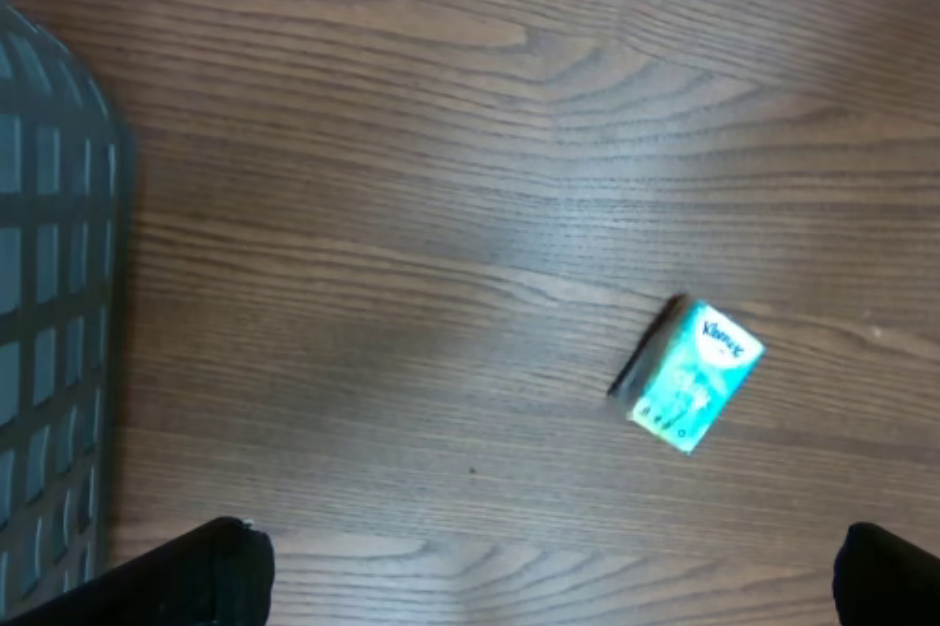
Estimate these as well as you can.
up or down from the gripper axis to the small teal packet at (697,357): down
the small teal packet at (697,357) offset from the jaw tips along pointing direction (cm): 21
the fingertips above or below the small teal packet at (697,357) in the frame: below
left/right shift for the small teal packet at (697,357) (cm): right: 8
